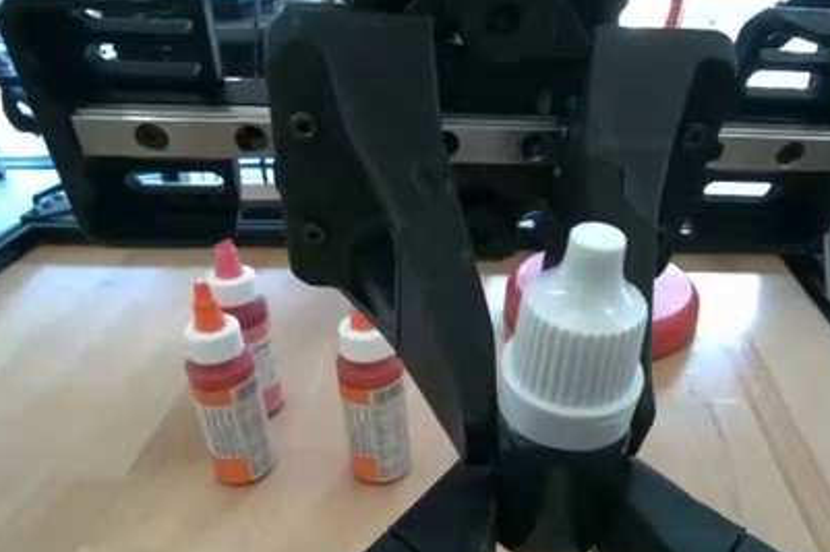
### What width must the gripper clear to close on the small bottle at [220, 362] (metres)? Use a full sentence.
The breadth of the small bottle at [220, 362] is about 0.033 m.

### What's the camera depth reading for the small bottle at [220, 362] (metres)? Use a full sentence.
The estimated depth of the small bottle at [220, 362] from the camera is 0.335 m.

